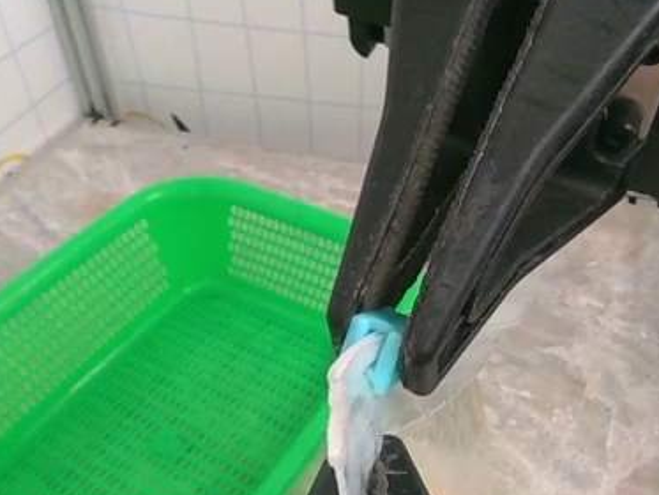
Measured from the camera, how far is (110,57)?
901 mm

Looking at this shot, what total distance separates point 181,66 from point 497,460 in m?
0.62

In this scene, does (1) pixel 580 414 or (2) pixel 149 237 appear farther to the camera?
(2) pixel 149 237

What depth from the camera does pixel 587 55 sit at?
9.7 cm

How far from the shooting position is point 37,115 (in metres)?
0.86

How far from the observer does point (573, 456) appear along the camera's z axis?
480mm

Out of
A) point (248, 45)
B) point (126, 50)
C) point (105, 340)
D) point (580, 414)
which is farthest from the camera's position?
point (126, 50)

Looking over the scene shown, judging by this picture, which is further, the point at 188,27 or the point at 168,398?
the point at 188,27

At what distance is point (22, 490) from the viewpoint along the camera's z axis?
0.48m

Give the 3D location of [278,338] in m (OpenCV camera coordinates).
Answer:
(-0.042, 0.075, 0.578)

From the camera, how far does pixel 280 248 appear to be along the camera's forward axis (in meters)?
0.58

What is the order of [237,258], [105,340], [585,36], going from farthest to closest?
[237,258] > [105,340] > [585,36]

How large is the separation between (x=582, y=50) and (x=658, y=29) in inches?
0.50

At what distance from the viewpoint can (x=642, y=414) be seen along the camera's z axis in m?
0.50

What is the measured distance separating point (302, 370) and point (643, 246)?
13.69 inches

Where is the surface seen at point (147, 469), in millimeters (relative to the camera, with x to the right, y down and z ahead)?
(-127, 155, 489)

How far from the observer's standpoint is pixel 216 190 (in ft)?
1.91

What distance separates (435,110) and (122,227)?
0.49 meters

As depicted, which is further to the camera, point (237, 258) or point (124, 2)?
point (124, 2)

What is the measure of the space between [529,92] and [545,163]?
10 millimetres

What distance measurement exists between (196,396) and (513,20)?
1.484 ft

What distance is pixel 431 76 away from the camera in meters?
0.10

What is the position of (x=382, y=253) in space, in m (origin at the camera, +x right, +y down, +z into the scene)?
(0.008, 0.001, 0.101)
